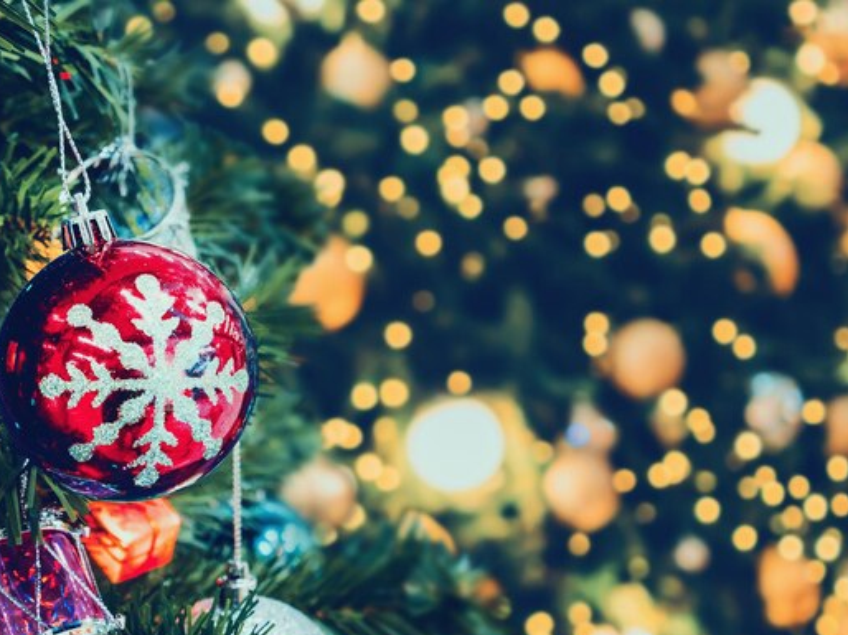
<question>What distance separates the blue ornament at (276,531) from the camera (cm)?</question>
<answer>50.5</answer>
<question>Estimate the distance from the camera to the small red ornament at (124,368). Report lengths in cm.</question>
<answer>35.7</answer>
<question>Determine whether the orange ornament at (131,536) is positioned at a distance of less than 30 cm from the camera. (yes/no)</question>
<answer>no</answer>
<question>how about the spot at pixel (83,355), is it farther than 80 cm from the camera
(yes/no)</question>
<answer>no</answer>
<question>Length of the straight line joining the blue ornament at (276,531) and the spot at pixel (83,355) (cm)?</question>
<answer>16.5</answer>
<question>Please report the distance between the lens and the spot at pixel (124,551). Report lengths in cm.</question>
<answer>41.5</answer>
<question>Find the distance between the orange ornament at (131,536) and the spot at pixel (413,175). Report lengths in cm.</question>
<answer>35.6</answer>
